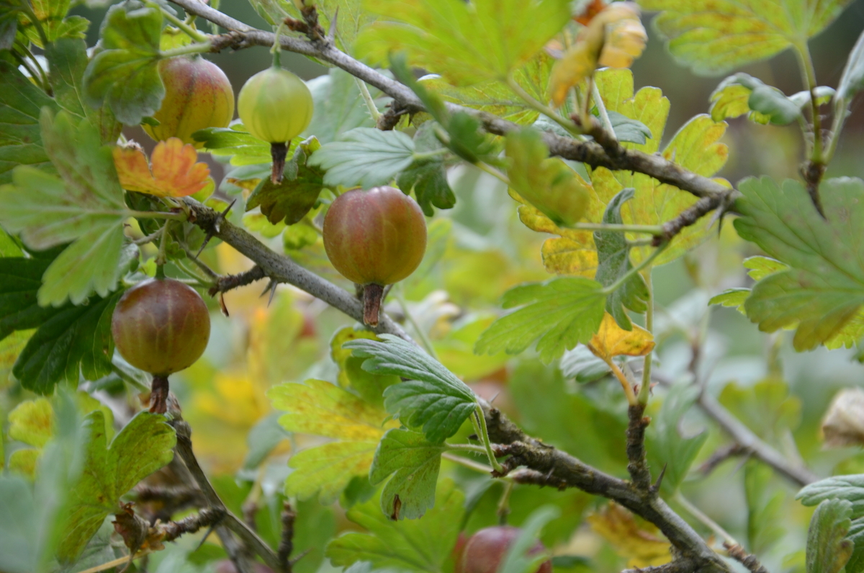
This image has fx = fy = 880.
Question: camera to the lobed leaf @ (x=420, y=390) distance pls
(A) 0.144 meters
(B) 0.098 meters
(C) 0.066 meters
(D) 0.213 meters
Answer: (A) 0.144 meters

Question: Tell me if the thin stem @ (x=647, y=358) is nearer to the camera than 0.1 meters.
(A) Yes
(B) No
Answer: (B) No

Question: depth of the gooseberry @ (x=375, y=241)
(A) 0.641 meters
(B) 0.305 meters
(C) 0.145 meters
Answer: (C) 0.145 meters

Question: Give the depth of the twig @ (x=285, y=267) relative to the camera.
(A) 0.709 meters
(B) 0.345 meters
(C) 0.167 meters
(D) 1.458 meters
Answer: (C) 0.167 meters

